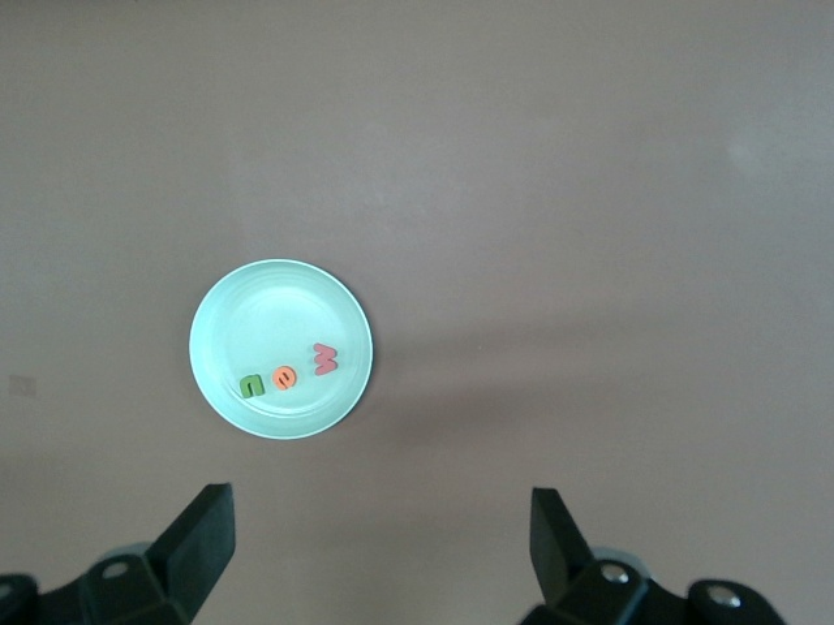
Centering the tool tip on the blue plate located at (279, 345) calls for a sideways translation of 144 mm to the left.
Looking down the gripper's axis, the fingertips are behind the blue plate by 405 mm.
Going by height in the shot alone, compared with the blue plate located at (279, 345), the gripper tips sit lower.
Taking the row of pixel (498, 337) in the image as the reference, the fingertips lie below it.
